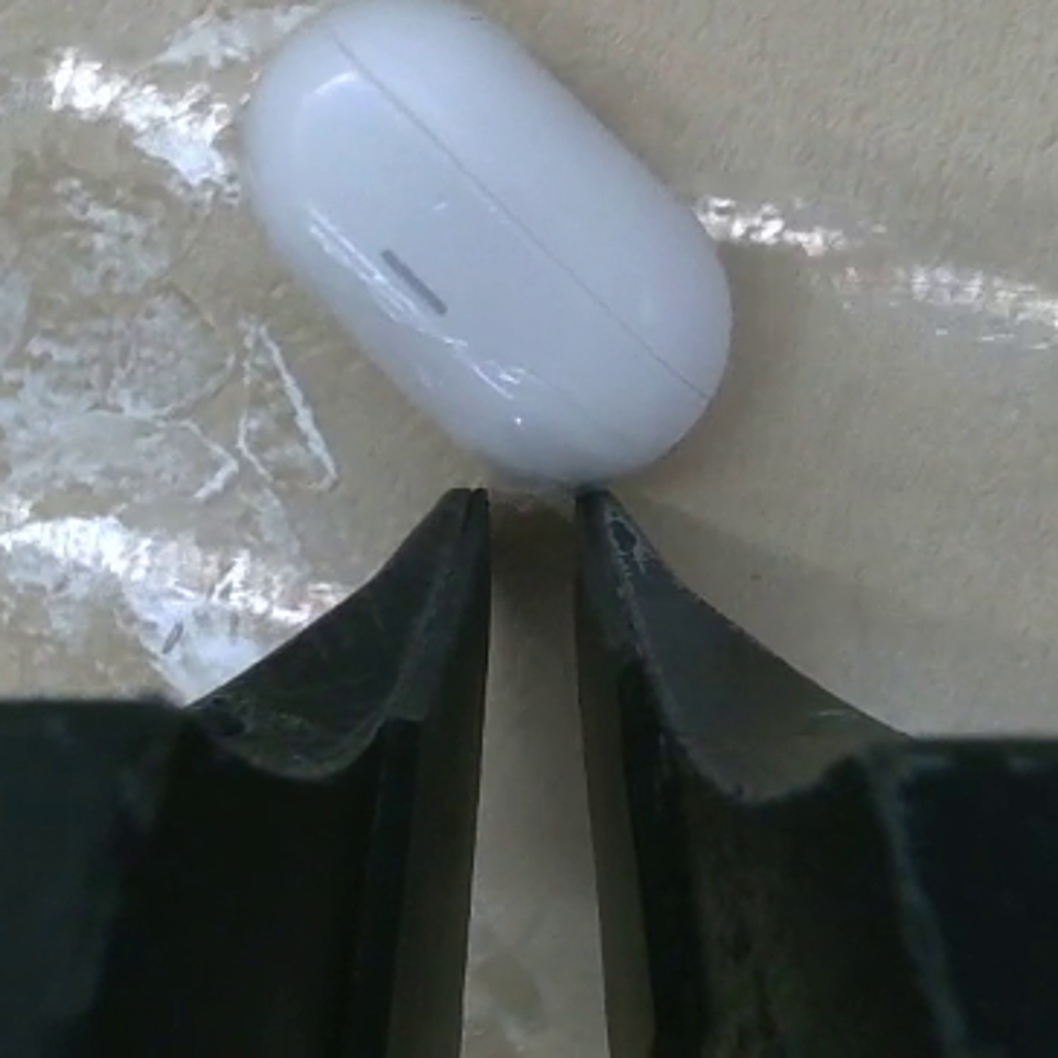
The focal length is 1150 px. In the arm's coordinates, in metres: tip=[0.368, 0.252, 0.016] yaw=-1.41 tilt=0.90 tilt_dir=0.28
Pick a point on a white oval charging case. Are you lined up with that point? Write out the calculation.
White oval charging case: at (539, 295)
Spot straight below the gripper: (534, 512)
Offset right in the image ≈ 0.004 m
Offset up in the image ≈ 0.027 m
Image right, in the arm's axes = (cos(yaw), sin(yaw)) = (cos(-1.41), sin(-1.41)) = (0.160, -0.987)
Image up, in the arm's axes = (-sin(yaw), cos(yaw)) = (0.987, 0.160)
Move = offset right × image right + offset up × image up = 0.004 × (0.160, -0.987) + 0.027 × (0.987, 0.160) = (0.027, 0.000) m
Goal = tip + move = (0.368, 0.252) + (0.027, 0.000) = (0.395, 0.252) m
Distance to move = √(0.027² + 0.000²) = 0.027 m
Lined up (within 0.02 m)? 0.027 ≥ 0.02, so no
